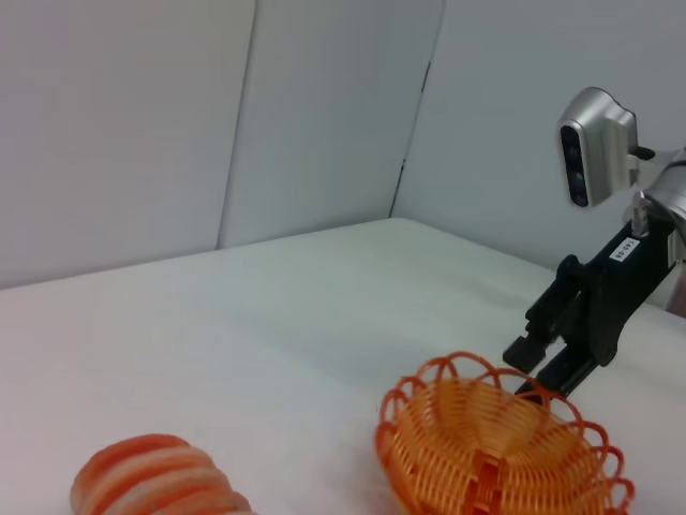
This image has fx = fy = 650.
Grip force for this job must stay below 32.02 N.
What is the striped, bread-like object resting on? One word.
Table
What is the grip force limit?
32.02 N
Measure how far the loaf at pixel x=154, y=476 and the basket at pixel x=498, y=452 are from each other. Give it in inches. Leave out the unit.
8.0
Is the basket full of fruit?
No, it looks empty.
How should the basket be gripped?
Pinch its rim gently so the thin loops don't bend.
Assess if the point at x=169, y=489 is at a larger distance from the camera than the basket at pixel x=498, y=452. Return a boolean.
False
